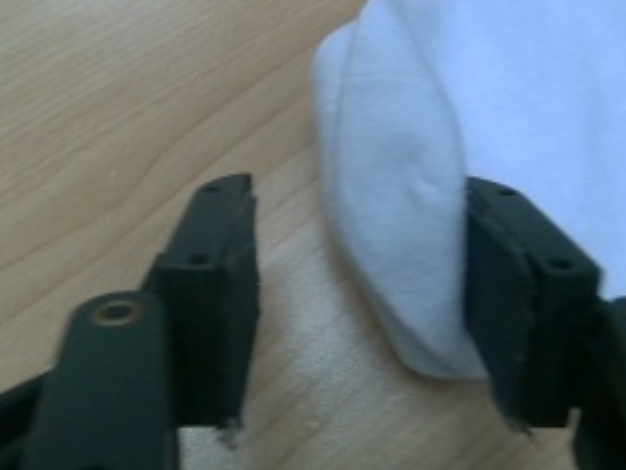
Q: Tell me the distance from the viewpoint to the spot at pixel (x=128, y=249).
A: Approximately 12.7 centimetres
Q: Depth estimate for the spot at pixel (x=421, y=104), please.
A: Approximately 9.6 centimetres
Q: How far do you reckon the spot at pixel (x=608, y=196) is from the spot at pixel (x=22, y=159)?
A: Approximately 13.3 centimetres
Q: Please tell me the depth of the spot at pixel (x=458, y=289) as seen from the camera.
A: Approximately 9.4 centimetres
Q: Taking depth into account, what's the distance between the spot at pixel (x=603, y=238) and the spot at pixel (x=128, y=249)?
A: Approximately 9.9 centimetres
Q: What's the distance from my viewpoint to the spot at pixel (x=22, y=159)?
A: Approximately 13.8 centimetres
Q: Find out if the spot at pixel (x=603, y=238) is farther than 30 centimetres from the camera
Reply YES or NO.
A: NO
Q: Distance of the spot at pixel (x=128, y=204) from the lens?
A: Approximately 13.1 centimetres
